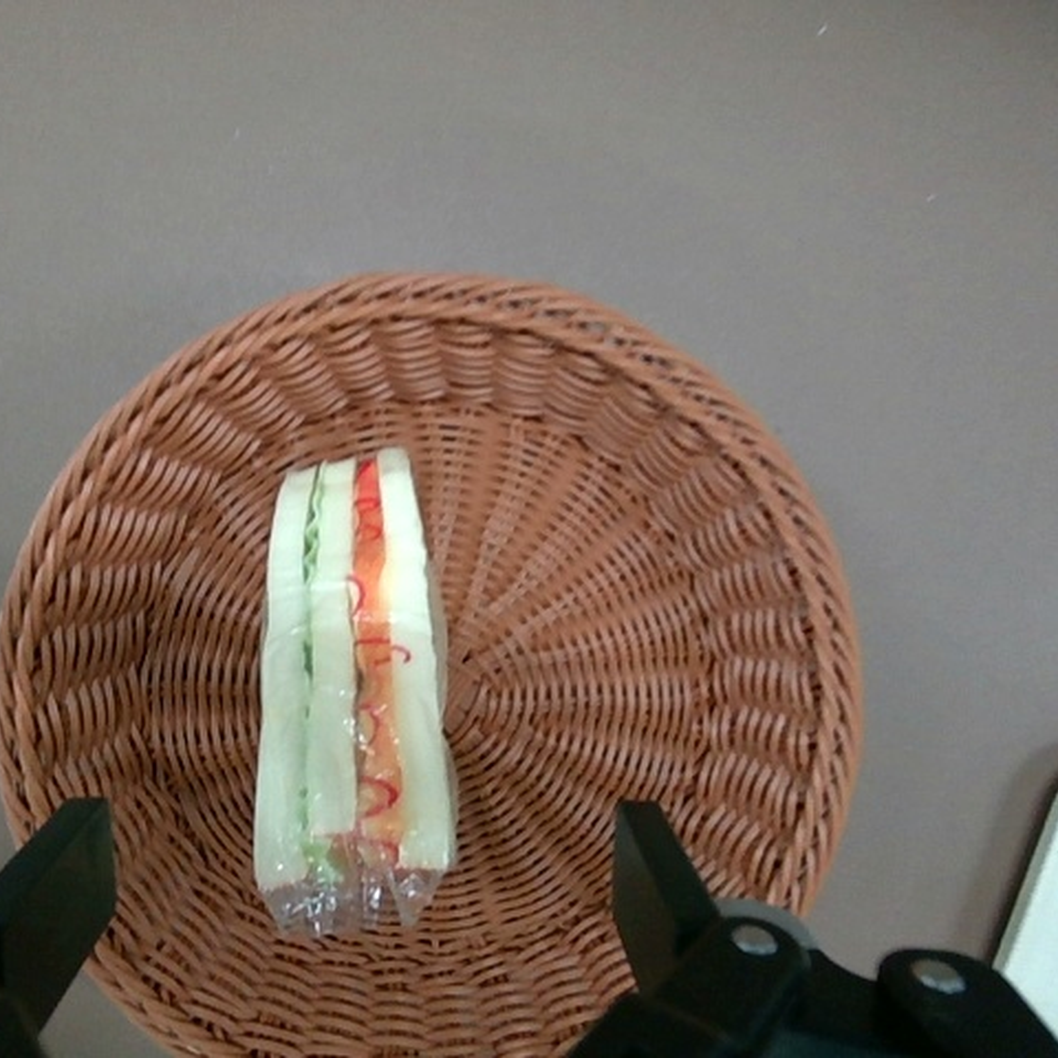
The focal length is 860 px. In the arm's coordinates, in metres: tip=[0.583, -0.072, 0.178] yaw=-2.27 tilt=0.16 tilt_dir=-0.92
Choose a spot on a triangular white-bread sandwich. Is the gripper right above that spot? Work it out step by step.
Triangular white-bread sandwich: at (349, 686)
Spot straight below the gripper: (378, 732)
Gap right in the picture ≈ -0.008 m
Gap up in the picture ≈ 0.011 m
Picture right, in the arm's axes = (cos(yaw), sin(yaw)) = (cos(-2.27), sin(-2.27)) = (-0.644, -0.765)
Picture up, in the arm's axes = (-sin(yaw), cos(yaw)) = (0.765, -0.644)
Move = gap right * picture right + gap up * picture up = -0.008 * (-0.644, -0.765) + 0.011 * (0.765, -0.644) = (0.014, -0.001) m
New position = tip + move = (0.583, -0.072) + (0.014, -0.001) = (0.597, -0.073) m
Length of the move = sqrt(0.014^2 + (-0.001)^2) = 0.014 m
Lined up (within 0.02 m)? 0.014 < 0.02, so yes
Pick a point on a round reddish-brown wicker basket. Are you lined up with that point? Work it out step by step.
Round reddish-brown wicker basket: at (651, 574)
Spot straight below the gripper: (378, 732)
Gap right in the picture ≈ 0.103 m
Gap up in the picture ≈ 0.037 m
Picture right, in the arm's axes = (cos(yaw), sin(yaw)) = (cos(-2.27), sin(-2.27)) = (-0.644, -0.765)
Picture up, in the arm's axes = (-sin(yaw), cos(yaw)) = (0.765, -0.644)
Move = gap right * picture right + gap up * picture up = 0.103 * (-0.644, -0.765) + 0.037 * (0.765, -0.644) = (-0.038, -0.103) m
New position = tip + move = (0.583, -0.072) + (-0.038, -0.103) = (0.545, -0.175) m
Length of the move = sqrt((-0.038)^2 + (-0.103)^2) = 0.110 m
Lined up (within 0.02 m)? 0.110 >= 0.02, so no
